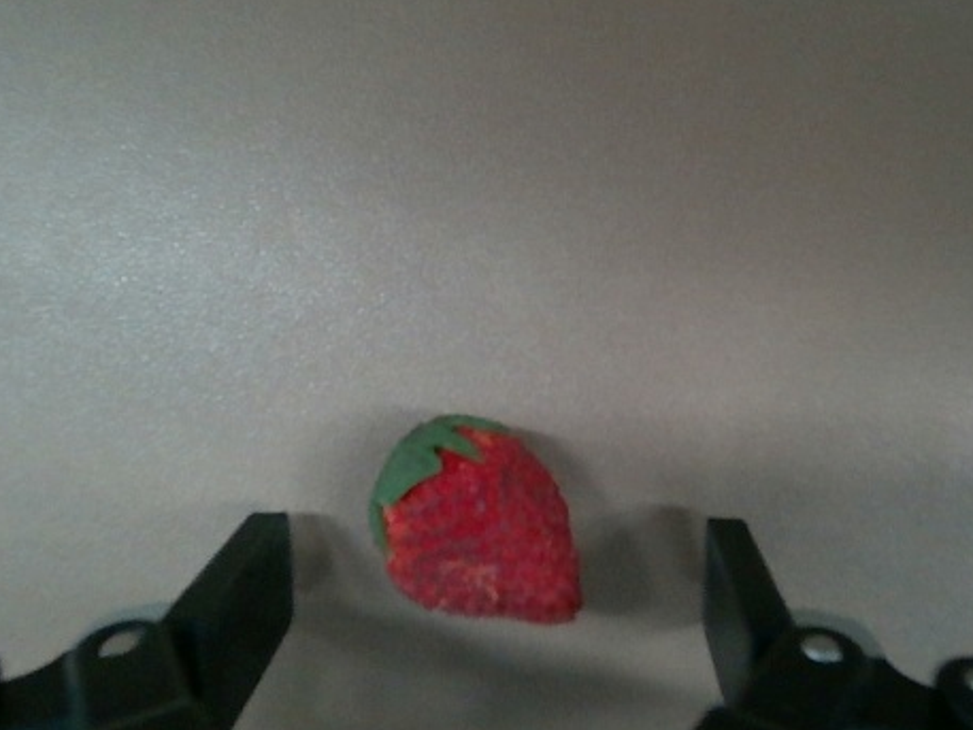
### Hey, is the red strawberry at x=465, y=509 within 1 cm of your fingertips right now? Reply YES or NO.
NO

